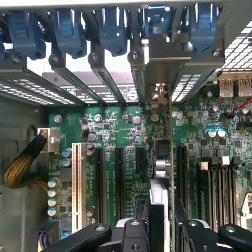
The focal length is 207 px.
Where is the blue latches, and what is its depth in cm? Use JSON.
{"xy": [112, 31], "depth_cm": 9.1}
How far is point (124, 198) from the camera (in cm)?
20.7
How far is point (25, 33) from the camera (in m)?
0.09
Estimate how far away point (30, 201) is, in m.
0.19
